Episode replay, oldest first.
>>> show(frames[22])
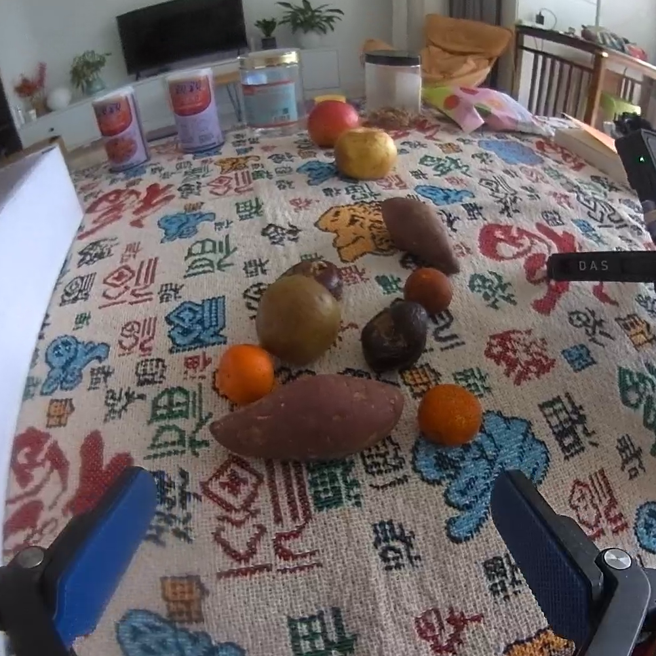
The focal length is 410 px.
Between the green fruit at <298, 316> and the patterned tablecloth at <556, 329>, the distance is 17.9 cm.
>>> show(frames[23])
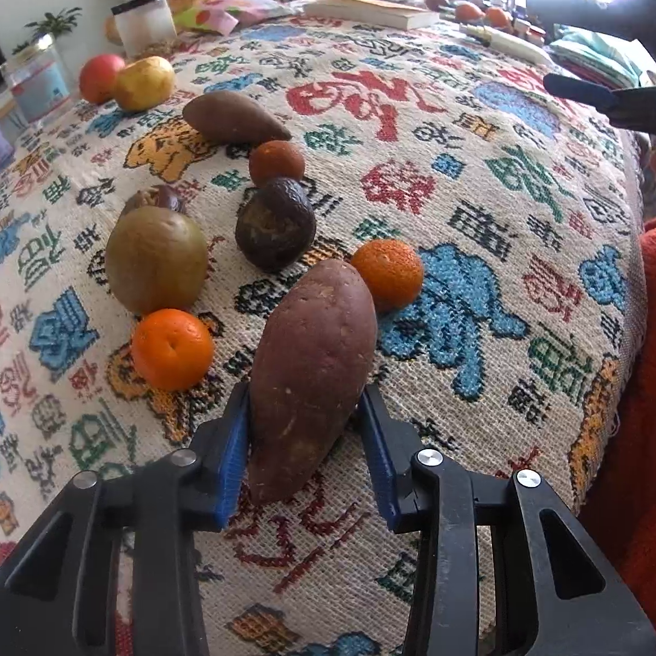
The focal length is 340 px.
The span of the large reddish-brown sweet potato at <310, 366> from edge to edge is 3.6 cm.
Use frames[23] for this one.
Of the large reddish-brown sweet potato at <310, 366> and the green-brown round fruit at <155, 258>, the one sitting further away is the green-brown round fruit.
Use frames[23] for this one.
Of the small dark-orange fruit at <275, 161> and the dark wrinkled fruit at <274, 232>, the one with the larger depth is the small dark-orange fruit.
